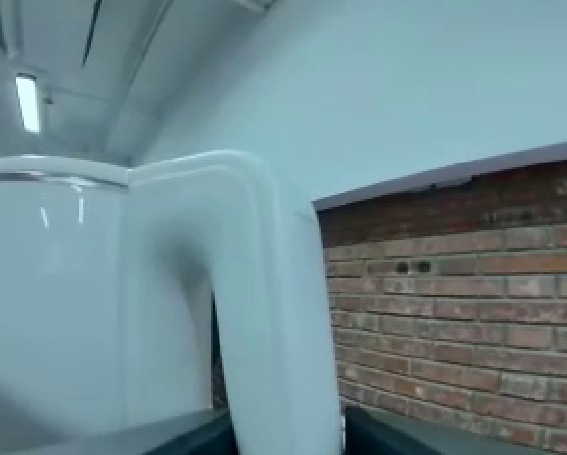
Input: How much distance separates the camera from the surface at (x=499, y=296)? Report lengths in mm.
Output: 605 mm
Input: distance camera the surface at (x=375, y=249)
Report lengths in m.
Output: 0.921 m
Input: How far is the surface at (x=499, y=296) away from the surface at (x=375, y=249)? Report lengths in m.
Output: 0.399 m
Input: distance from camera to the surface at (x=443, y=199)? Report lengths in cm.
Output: 77.3 cm
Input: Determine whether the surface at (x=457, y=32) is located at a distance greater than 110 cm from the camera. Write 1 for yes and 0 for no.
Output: 0
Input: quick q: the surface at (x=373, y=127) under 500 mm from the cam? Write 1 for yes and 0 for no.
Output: 0
